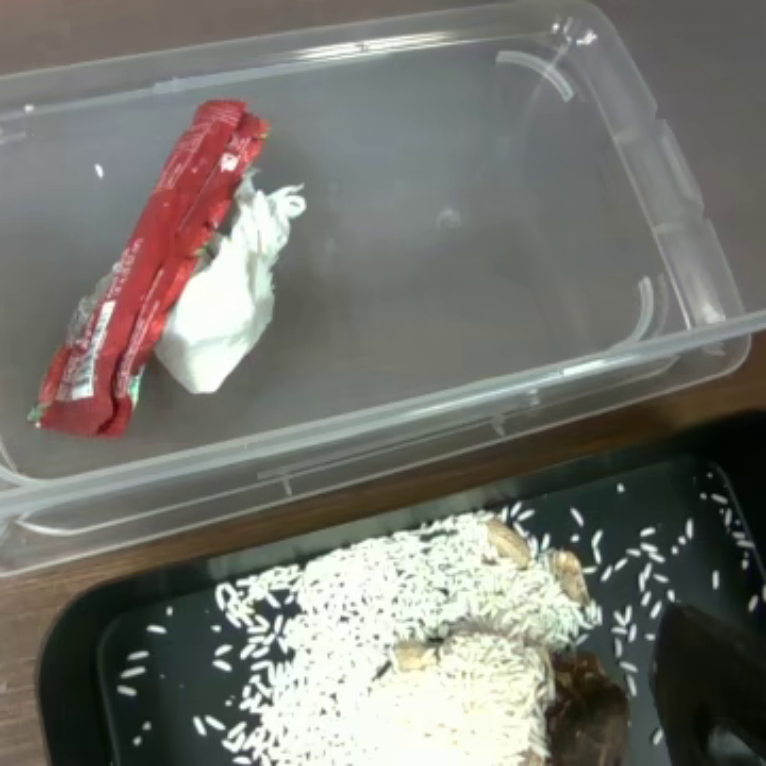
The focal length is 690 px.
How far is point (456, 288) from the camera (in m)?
0.28
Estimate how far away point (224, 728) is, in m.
0.23
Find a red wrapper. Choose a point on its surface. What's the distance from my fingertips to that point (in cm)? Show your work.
Where the fingertips would meet: pixel (318, 634), depth ≈ 9.5 cm
Red wrapper: pixel (86, 396), depth ≈ 20.7 cm
Ahead = object depth - fingertip depth = 20.7 - 9.5 = 11.2 cm
Right of the fingertips ≈ -7.0 cm
Down from the fingertips ≈ -3.0 cm
Straight-line distance = √(ahead² + right² + down²) = √(11.2² + (-7.0)² + (-3.0)²) = 13.5 cm
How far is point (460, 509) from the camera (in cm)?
24.9
